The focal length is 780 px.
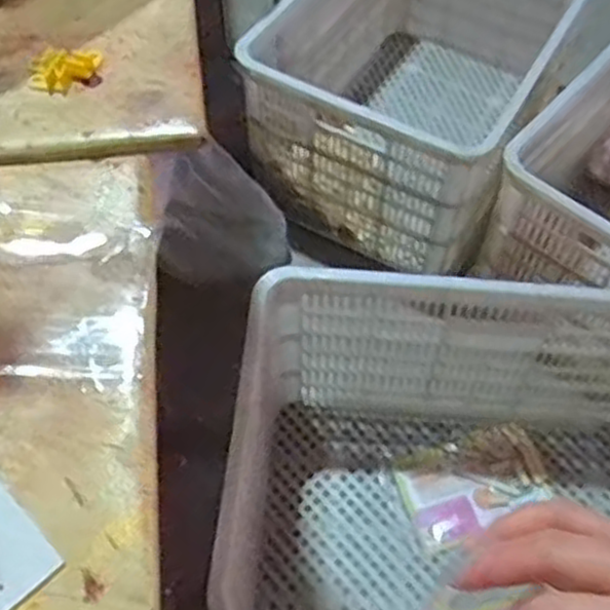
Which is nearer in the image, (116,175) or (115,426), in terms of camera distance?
(115,426)

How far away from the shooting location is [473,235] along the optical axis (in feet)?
4.118

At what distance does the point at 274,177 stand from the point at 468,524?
65.0 cm

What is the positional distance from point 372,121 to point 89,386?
0.820 metres

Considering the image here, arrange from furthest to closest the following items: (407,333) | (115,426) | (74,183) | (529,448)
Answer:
(529,448) → (407,333) → (74,183) → (115,426)

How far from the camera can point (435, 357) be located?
1.085 meters

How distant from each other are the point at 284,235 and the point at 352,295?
0.377 meters

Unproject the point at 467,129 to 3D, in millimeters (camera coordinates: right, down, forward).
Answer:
(342, -367, 1603)

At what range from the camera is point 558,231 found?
3.518ft

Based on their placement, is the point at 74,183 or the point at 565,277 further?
the point at 565,277

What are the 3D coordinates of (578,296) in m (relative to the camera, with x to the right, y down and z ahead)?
(0.341, -0.011, 0.949)

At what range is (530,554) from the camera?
319 millimetres

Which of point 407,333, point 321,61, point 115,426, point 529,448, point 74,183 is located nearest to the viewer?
point 115,426

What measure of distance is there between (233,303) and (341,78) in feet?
2.095

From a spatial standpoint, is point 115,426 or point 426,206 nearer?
point 115,426

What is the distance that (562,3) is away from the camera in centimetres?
147.3

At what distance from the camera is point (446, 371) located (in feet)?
3.637

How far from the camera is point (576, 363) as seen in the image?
1.078 metres

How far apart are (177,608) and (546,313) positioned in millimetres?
588

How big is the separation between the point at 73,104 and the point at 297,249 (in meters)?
0.871

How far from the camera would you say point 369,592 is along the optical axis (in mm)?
1052

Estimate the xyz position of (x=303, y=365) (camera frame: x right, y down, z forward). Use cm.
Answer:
(-0.1, 8.6, 112.2)

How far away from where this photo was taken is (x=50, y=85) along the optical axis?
499mm
